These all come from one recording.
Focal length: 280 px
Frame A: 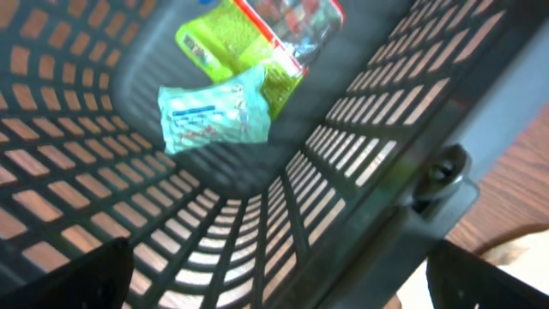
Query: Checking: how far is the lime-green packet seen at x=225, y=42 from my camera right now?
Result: Its depth is about 0.315 m.
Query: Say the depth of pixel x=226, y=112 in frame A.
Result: Roughly 0.307 m from the viewpoint.
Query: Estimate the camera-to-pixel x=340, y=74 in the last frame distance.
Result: Its depth is about 0.327 m.
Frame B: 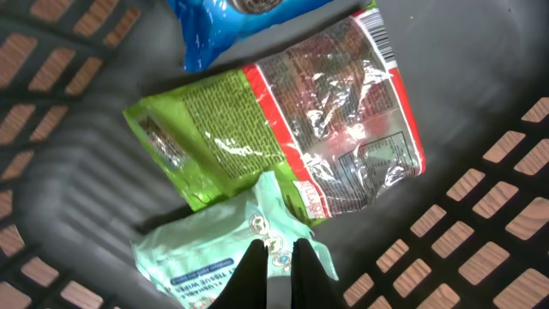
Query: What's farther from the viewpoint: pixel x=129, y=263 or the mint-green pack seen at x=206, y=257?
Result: The farther one is pixel x=129, y=263.
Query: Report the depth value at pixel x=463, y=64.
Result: 0.204 m from the camera.
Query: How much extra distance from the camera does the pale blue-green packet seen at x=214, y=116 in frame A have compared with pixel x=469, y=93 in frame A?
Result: Looks like 0.216 m.
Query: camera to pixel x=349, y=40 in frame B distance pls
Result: I'd say 0.167 m.
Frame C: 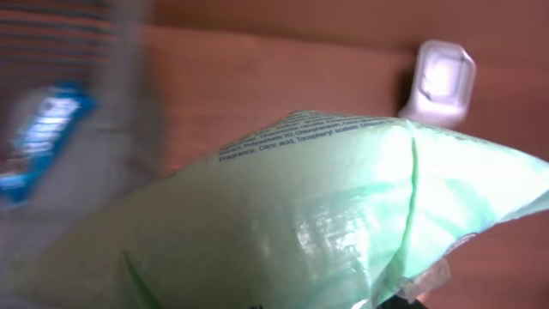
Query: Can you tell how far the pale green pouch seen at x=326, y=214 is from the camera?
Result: Looks like 0.079 m.
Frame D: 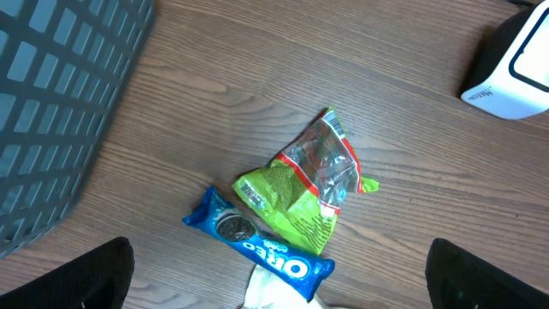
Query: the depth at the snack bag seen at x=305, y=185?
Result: About 0.341 m from the camera.
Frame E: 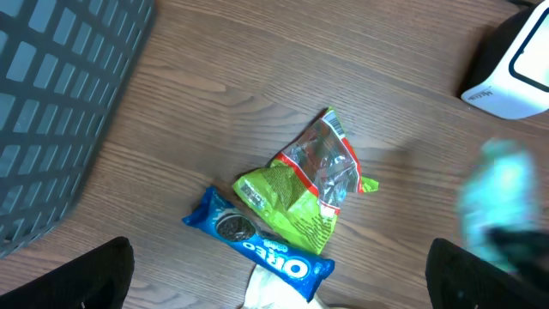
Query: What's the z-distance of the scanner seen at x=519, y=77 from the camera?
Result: Looks like 0.332 m.
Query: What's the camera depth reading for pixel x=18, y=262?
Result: 0.360 m or so.
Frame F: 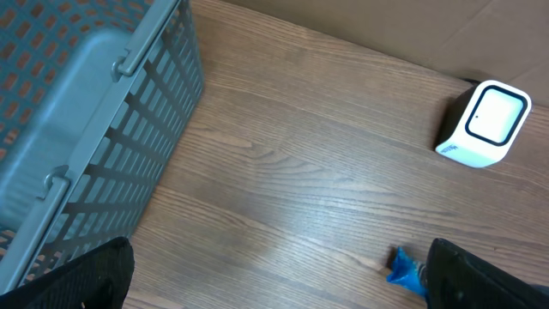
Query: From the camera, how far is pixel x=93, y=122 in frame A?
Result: Roughly 0.285 m from the viewpoint.
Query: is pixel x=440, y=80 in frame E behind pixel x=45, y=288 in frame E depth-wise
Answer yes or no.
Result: yes
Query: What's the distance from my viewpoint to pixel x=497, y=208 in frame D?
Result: Close to 0.398 m.
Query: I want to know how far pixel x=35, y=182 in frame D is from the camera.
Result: Around 0.244 m.
